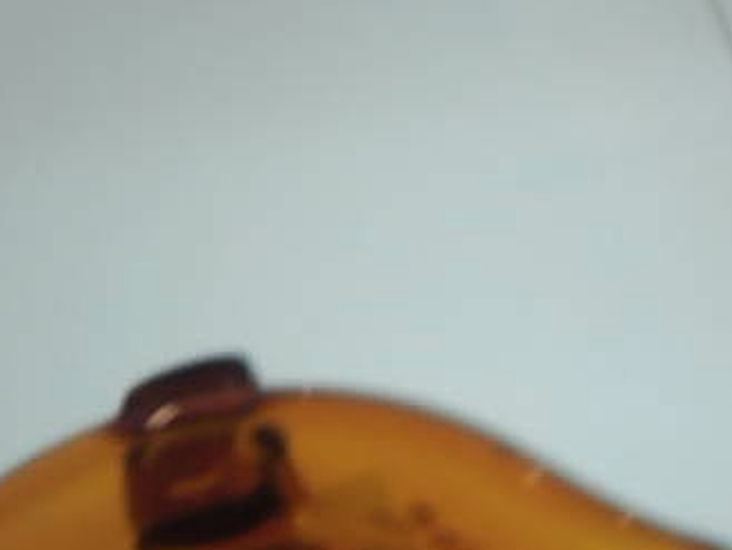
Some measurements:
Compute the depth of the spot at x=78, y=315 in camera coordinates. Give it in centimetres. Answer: Approx. 17.4 cm
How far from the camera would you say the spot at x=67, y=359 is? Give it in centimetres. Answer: Approx. 16.8 cm
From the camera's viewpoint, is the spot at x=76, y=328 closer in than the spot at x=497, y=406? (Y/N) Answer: N
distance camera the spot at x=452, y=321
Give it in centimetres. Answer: Approx. 16.2 cm
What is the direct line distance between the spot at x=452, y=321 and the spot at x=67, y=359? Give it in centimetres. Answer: Approx. 6.3 cm
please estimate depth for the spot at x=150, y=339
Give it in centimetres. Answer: Approx. 16.8 cm
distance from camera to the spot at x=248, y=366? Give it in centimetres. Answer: Approx. 16.1 cm
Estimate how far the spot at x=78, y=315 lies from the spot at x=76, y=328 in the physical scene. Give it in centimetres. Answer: Approx. 0.3 cm
